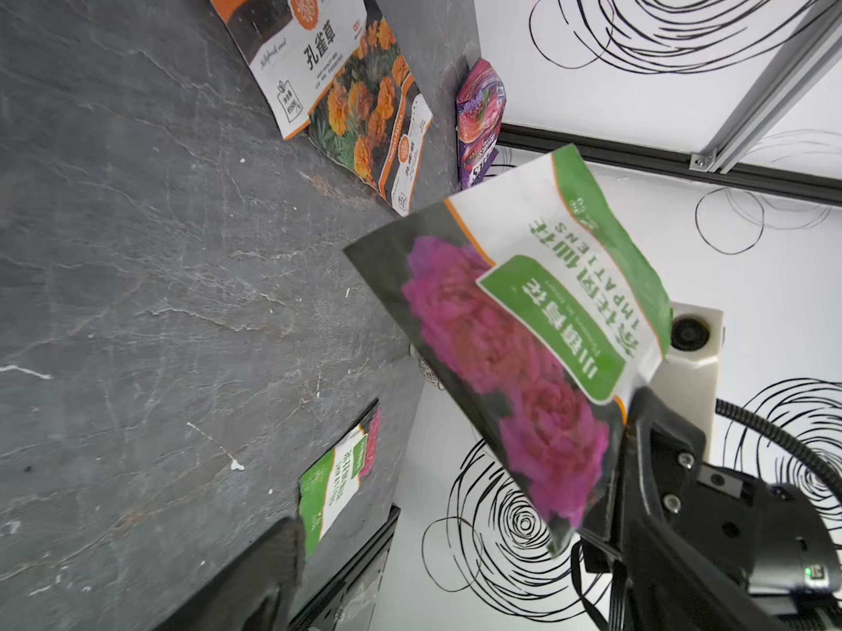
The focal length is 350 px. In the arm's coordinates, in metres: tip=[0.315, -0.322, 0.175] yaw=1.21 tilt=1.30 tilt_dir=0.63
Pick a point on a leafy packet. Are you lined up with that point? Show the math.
Leafy packet: at (513, 279)
Spot straight below the gripper: (13, 341)
Offset right in the picture ~ 0.069 m
Offset up in the picture ~ 0.011 m
Picture right, in the arm's axes = (cos(yaw), sin(yaw)) = (cos(1.21), sin(1.21)) = (0.353, 0.936)
Picture up, in the arm's axes = (-sin(yaw), cos(yaw)) = (-0.936, 0.353)
Move = offset right * picture right + offset up * picture up = 0.069 * (0.353, 0.936) + 0.011 * (-0.936, 0.353) = (0.014, 0.068) m
Target = tip + move = (0.315, -0.322) + (0.014, 0.068) = (0.329, -0.254) m
Length of the move = sqrt(0.014**2 + 0.068**2) = 0.069 m
Lined up (within 0.02 m)? 0.069 >= 0.02, so no
